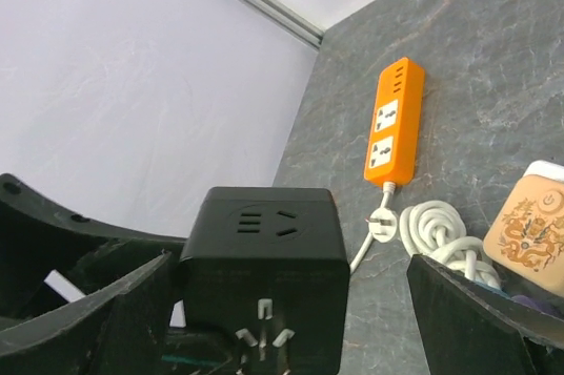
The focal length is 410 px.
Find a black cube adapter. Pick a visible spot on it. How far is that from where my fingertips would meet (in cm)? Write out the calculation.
Where the fingertips would meet: at (293, 264), depth ≈ 14.9 cm
Black cube adapter: at (264, 261), depth ≈ 13.7 cm
Ahead = object depth - fingertip depth = 13.7 - 14.9 = -1.2 cm
Right of the fingertips ≈ -1.0 cm
Down from the fingertips ≈ -0.3 cm
Total distance = √(ahead² + right² + down²) = √((-1.2)² + (-1.0)² + (-0.3)²) = 1.6 cm
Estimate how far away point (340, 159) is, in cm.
60.0
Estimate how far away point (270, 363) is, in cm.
15.6
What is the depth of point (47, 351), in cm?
7.4
